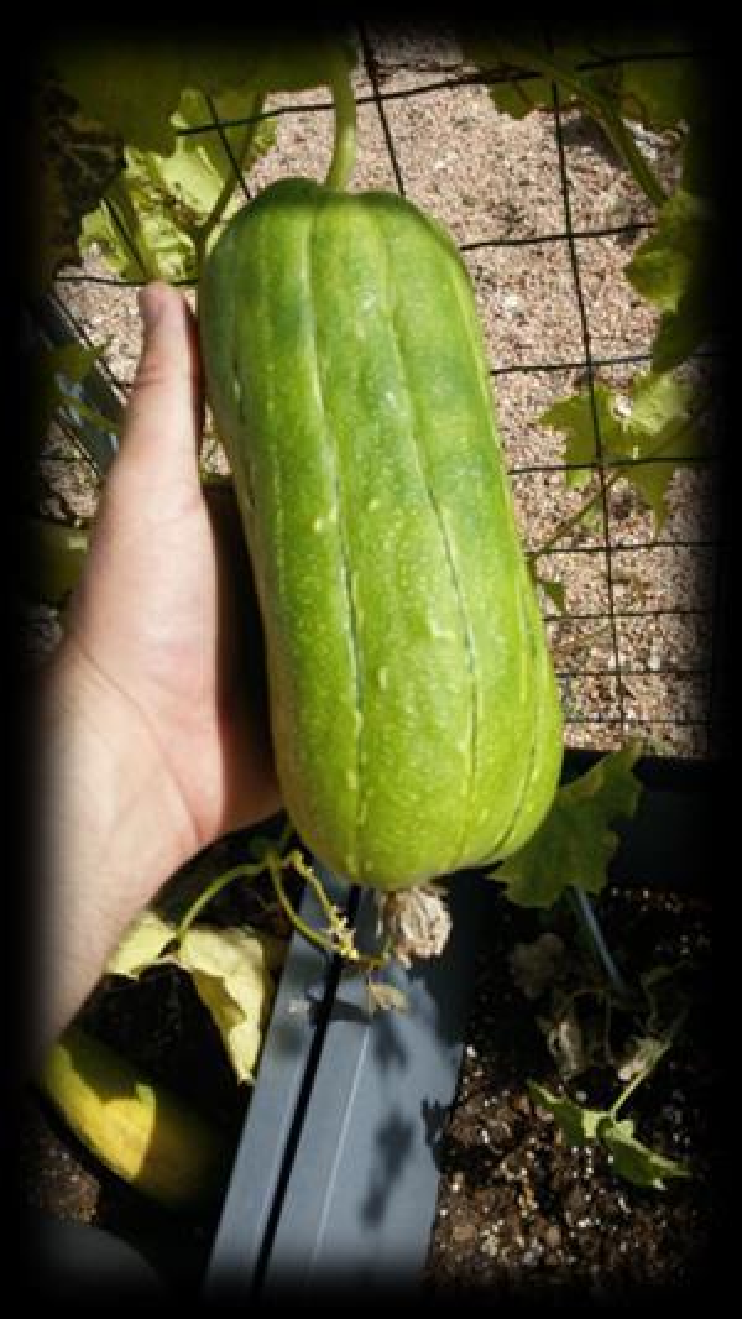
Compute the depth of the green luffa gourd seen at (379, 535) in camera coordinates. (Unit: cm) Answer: 50.7
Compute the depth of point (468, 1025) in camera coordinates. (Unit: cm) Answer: 74.1
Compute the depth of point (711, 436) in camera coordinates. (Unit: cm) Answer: 62.9
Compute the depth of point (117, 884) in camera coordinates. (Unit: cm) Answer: 58.7
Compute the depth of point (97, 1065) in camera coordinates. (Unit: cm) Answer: 71.0
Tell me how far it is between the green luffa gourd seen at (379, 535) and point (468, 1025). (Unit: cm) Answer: 29.5
